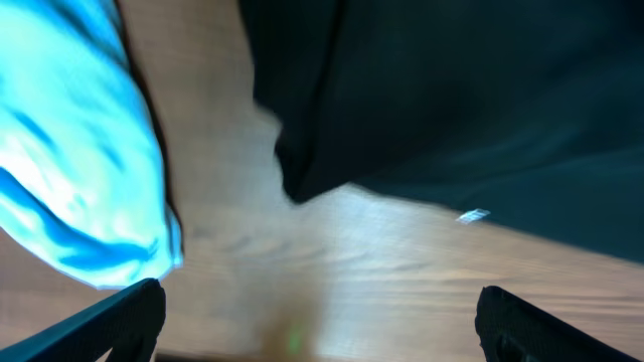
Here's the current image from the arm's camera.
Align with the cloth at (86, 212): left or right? left
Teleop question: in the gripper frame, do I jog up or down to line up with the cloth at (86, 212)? down
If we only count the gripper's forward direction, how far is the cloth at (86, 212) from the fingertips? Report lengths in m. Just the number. 0.116
